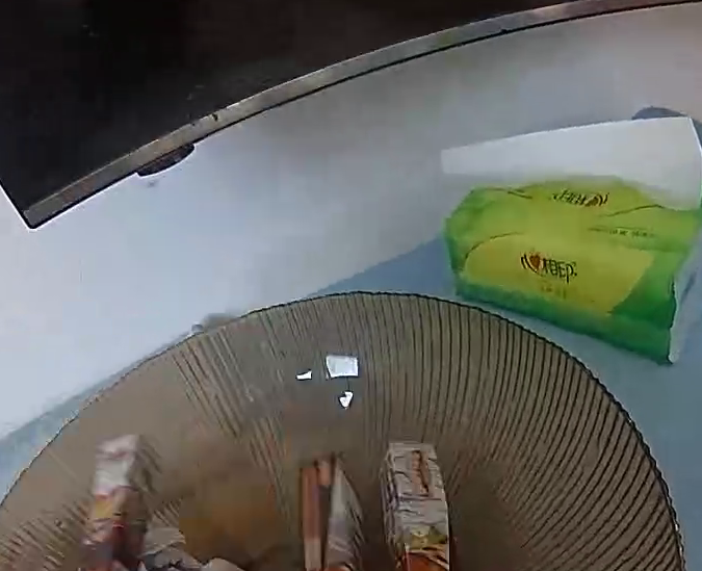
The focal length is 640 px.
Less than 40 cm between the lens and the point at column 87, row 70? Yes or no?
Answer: Yes
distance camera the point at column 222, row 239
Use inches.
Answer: I'd estimate 15.5 in.
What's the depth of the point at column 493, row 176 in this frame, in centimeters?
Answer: The point at column 493, row 176 sits about 31.8 cm away.
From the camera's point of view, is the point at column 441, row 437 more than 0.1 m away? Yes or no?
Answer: Yes
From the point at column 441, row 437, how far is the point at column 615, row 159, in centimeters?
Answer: I'd say 15.8 cm.
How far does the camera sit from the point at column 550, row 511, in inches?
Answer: It's 7.8 in away.
